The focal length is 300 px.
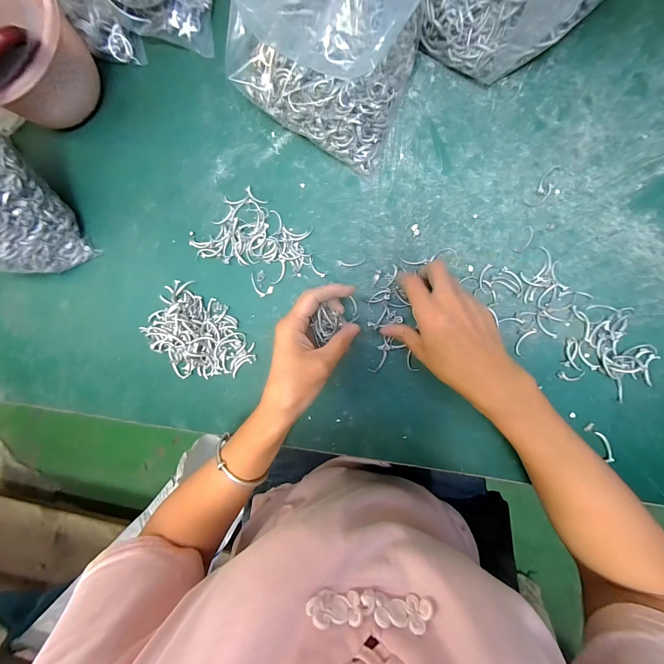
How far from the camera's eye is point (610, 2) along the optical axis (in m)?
0.31

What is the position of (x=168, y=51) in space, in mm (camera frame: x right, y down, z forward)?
(-208, -355, 382)

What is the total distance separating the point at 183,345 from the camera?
355 mm

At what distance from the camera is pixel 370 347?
334 mm

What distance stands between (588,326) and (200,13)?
1.868ft

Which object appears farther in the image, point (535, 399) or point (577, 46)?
point (577, 46)

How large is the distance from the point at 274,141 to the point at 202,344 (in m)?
0.26

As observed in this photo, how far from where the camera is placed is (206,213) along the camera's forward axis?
1.218 feet

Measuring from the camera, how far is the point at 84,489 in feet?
4.15

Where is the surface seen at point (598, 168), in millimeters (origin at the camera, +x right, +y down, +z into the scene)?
(272, -167, 309)

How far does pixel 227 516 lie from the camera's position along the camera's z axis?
303mm

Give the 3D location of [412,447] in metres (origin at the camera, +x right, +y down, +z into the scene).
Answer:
(0.087, 0.124, 0.325)

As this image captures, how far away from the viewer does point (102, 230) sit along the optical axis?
38.7 centimetres

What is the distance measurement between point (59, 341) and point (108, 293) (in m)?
0.10

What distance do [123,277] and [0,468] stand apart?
157.3cm

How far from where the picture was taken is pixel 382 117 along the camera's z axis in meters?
0.31

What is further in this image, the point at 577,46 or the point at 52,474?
the point at 52,474

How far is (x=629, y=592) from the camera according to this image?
225mm

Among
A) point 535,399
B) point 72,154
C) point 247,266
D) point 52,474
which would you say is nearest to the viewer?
point 535,399

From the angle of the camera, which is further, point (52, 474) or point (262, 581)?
point (52, 474)

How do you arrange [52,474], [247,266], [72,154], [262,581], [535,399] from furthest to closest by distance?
1. [52,474]
2. [72,154]
3. [247,266]
4. [535,399]
5. [262,581]

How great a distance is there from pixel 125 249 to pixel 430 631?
46.6 cm

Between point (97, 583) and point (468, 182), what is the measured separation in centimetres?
49.5
